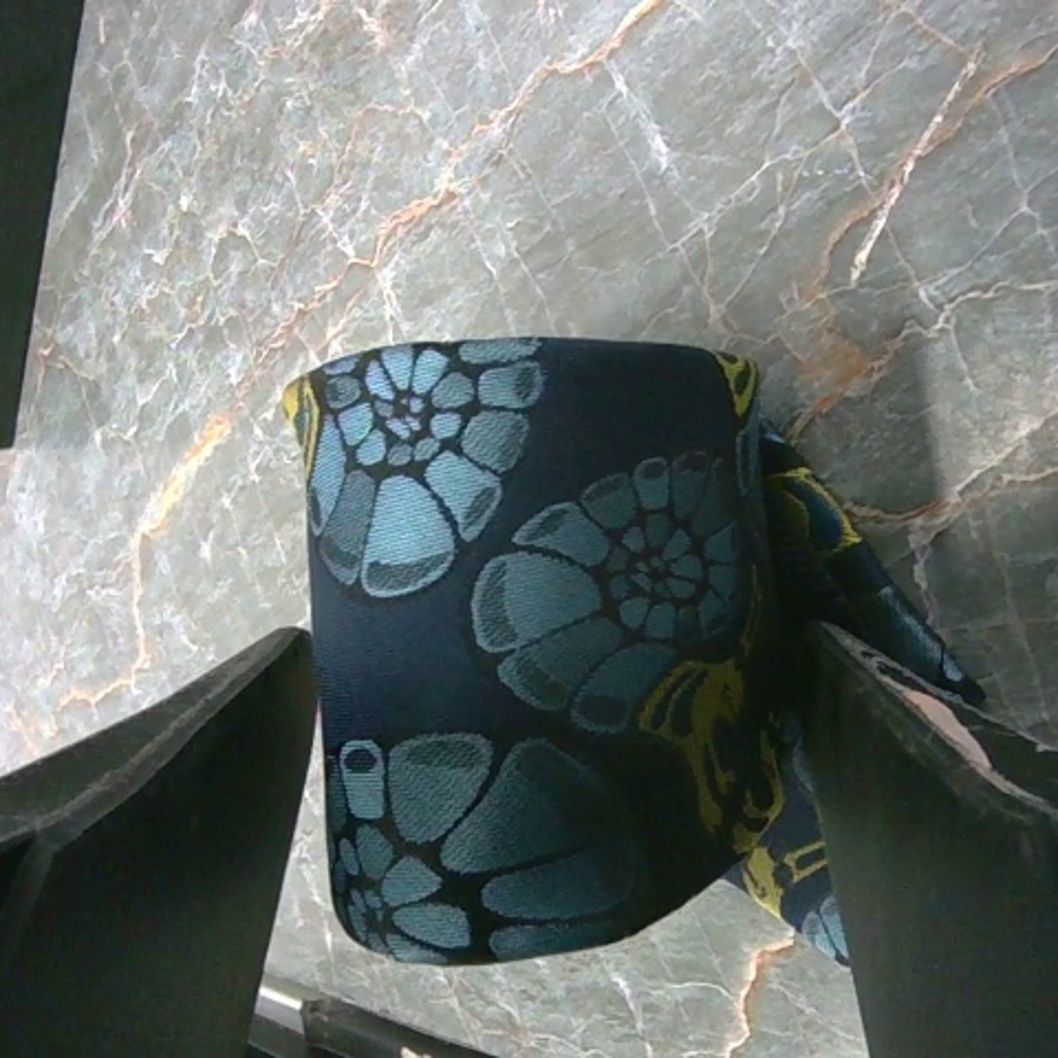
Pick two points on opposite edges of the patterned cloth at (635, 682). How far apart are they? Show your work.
Actual size ≈ 6.6 cm
Endpoints: (631, 345), (638, 929)
Size in the image = sqrt((638 - 631)^2 + (929 - 345)^2) = 584 px
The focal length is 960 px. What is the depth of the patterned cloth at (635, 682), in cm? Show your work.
Distance from the camera = focal length * actual size / size in the image = 960 * 6.6 / 584 = 10.8 cm
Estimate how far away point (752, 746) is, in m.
0.12
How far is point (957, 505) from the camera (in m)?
0.14
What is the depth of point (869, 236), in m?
0.14
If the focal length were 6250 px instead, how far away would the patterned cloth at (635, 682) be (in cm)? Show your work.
Distance from the camera = focal length * actual size / size in the image = 6250 * 6.6 / 584 = 70.6 cm
